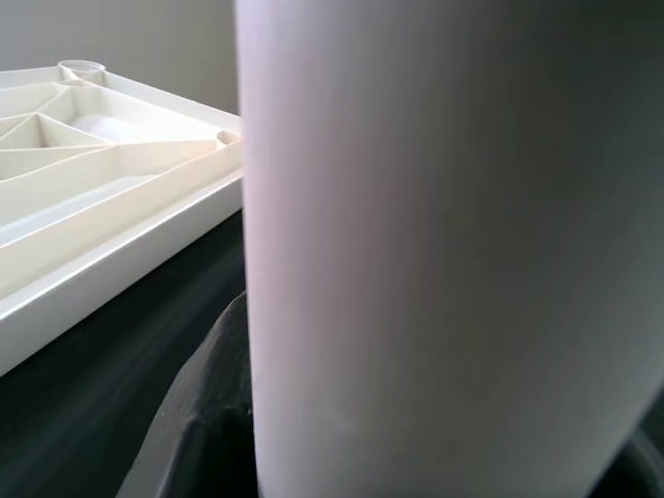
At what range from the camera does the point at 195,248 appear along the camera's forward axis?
0.33 meters

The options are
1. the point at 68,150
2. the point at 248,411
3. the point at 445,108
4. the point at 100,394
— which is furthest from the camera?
the point at 68,150

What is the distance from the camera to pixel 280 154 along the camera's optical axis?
0.169 ft

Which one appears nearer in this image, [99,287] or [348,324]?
[348,324]

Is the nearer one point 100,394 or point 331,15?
point 331,15

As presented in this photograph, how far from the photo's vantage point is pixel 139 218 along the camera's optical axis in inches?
12.52

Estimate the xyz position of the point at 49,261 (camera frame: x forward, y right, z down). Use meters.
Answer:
(0.246, -0.165, 0.011)

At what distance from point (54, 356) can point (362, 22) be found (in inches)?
9.66

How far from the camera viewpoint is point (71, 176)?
347 millimetres

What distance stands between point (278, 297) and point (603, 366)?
43mm

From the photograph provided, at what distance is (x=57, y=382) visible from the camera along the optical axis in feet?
0.68

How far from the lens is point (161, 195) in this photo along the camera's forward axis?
0.35 metres

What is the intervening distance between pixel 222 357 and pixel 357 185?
0.127 feet

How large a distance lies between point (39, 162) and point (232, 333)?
0.38 meters

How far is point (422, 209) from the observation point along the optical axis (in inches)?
1.81

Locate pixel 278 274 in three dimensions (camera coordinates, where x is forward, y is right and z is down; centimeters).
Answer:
(5.7, -0.7, 0.4)

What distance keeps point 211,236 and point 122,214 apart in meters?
0.07

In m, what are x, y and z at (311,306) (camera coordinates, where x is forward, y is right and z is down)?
(0.055, -0.003, 0.008)

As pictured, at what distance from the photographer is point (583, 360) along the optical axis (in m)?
0.05

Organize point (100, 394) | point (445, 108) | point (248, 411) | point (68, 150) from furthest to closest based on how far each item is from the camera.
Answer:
point (68, 150)
point (100, 394)
point (248, 411)
point (445, 108)

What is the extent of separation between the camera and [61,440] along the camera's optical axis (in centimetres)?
18.2

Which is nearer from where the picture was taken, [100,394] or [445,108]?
[445,108]

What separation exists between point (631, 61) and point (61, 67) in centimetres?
67.2
